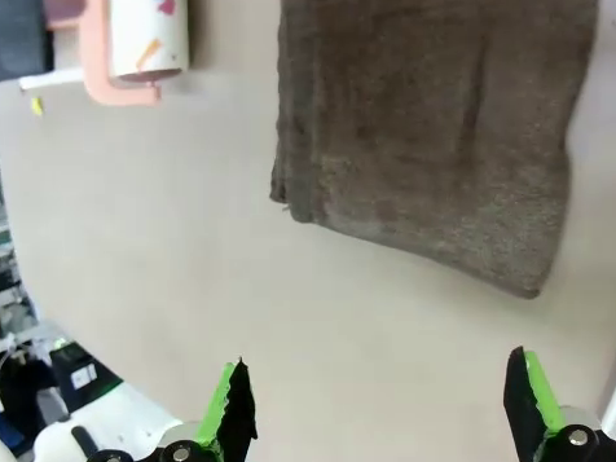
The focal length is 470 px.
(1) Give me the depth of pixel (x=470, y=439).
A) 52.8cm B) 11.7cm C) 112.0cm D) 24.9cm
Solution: D)
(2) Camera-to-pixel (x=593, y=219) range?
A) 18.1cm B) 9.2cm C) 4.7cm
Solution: A)
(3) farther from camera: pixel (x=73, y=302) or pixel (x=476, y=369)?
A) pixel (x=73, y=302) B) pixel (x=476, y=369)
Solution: A)
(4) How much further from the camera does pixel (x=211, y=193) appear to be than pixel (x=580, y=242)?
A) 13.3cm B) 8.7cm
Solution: A)
